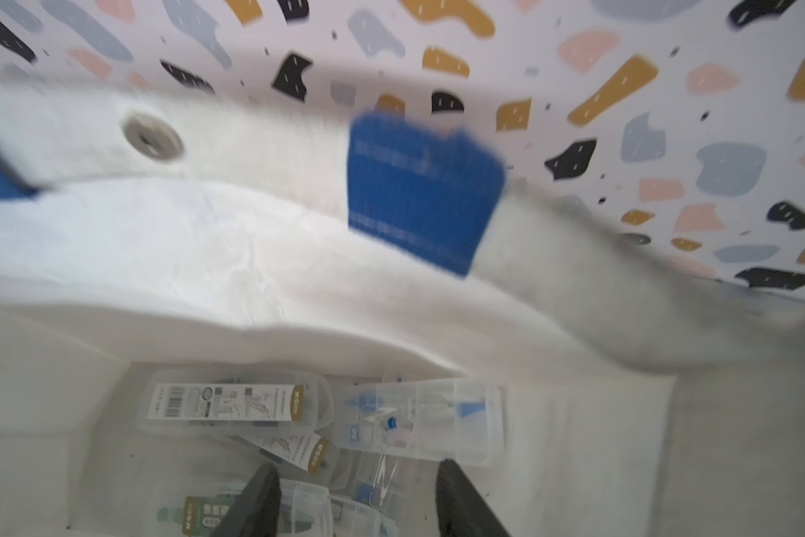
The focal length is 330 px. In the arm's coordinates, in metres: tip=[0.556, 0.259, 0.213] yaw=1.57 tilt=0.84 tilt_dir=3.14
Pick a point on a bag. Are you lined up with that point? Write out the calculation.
Bag: at (201, 244)
Where the gripper would land if it went straight down: (358, 450)
Error right in the picture ≈ -0.066 m
Error up in the picture ≈ 0.078 m
Picture right, in the arm's axes = (cos(yaw), sin(yaw)) = (cos(1.57), sin(1.57)) = (0.001, 1.000)
Picture up, in the arm's axes = (-sin(yaw), cos(yaw)) = (-1.000, 0.001)
Move = error right · picture right + error up · picture up = -0.066 · (0.001, 1.000) + 0.078 · (-1.000, 0.001) = (-0.078, -0.066) m
Goal = tip + move = (0.556, 0.259) + (-0.078, -0.066) = (0.478, 0.193) m
Distance to move = √((-0.078)² + (-0.066)²) = 0.102 m
Lined up (within 0.02 m)? 0.102 ≥ 0.02, so no
